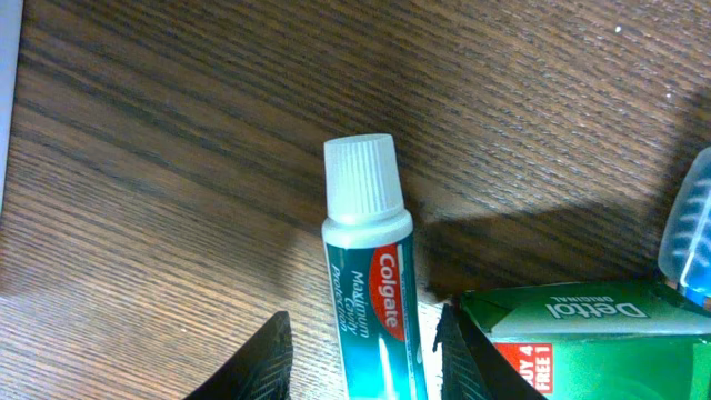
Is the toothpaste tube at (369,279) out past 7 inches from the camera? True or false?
False.
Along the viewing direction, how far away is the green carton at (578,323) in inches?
3.2
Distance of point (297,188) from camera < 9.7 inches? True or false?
True.
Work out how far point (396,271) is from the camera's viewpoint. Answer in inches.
3.1
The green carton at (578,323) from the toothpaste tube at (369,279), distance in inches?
2.0
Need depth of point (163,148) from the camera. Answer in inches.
3.9
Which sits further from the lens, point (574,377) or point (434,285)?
point (434,285)
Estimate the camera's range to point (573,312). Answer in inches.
3.4
